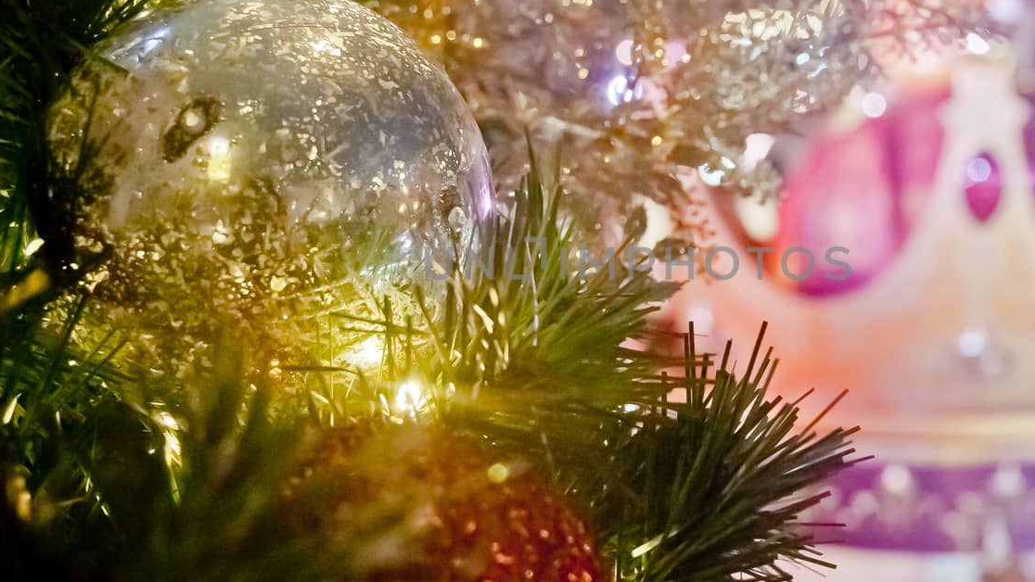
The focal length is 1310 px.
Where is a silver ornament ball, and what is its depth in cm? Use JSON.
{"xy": [267, 166], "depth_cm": 29.6}
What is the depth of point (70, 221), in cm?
30.3
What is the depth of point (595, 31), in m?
0.413
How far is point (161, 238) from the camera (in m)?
0.297
